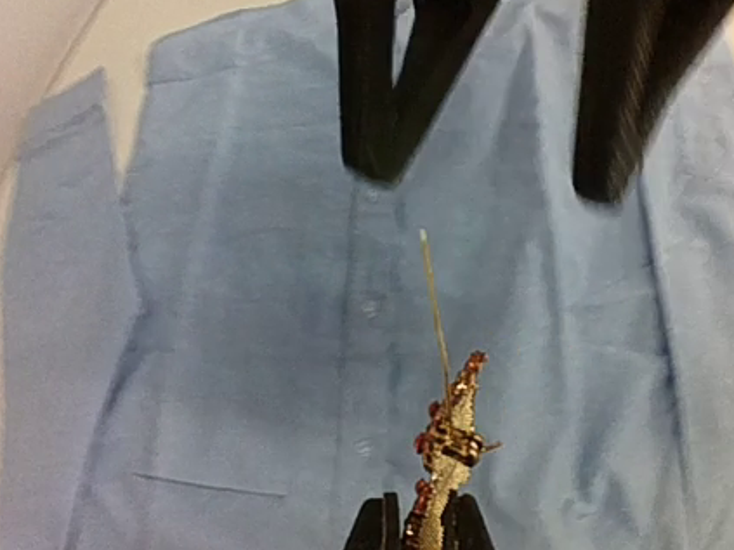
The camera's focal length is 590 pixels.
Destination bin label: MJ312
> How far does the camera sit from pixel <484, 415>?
309mm.
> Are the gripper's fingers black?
Yes, they are black.
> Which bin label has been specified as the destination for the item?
The specified destination bin label is MJ312.
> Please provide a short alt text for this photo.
Jeweled gold ornament held above a blue shirt
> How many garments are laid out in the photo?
One
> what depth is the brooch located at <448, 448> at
100mm.
